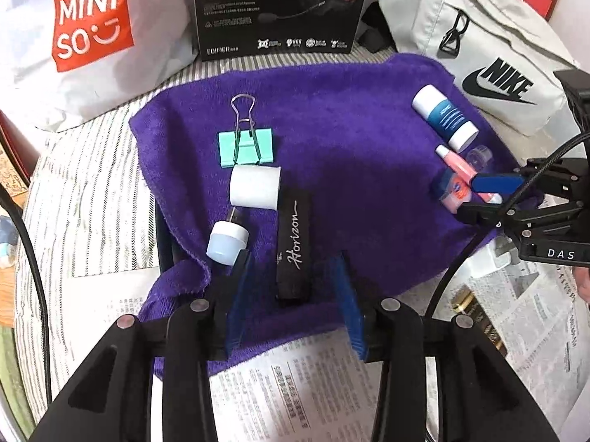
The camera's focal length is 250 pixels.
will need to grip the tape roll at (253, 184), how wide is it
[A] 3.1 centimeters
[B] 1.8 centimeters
[A] 3.1 centimeters
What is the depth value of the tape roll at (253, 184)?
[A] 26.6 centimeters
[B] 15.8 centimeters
[B] 15.8 centimeters
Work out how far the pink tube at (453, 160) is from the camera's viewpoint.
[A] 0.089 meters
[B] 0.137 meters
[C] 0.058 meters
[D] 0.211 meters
[D] 0.211 meters
